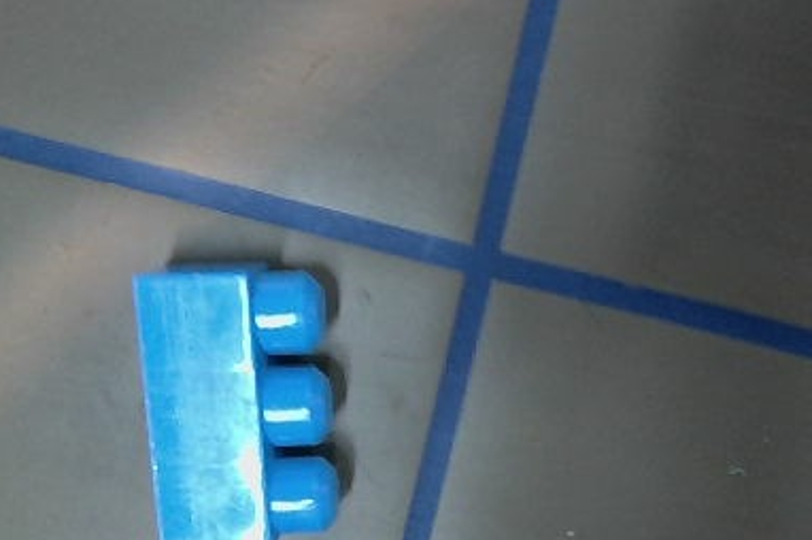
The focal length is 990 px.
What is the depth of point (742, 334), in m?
0.347
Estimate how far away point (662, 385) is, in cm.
35.0
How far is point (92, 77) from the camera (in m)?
0.332
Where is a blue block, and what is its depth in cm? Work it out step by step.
Location: (228, 409)
Opposite edges: (148, 416), (330, 402)
Apparent span = sqrt((330 - 148)^2 + (416 - 402)^2) = 183 px
Actual span: about 5.9 cm
Depth = focal length * actual span / apparent span = 990 * 5.9 / 183 = 31.9 cm
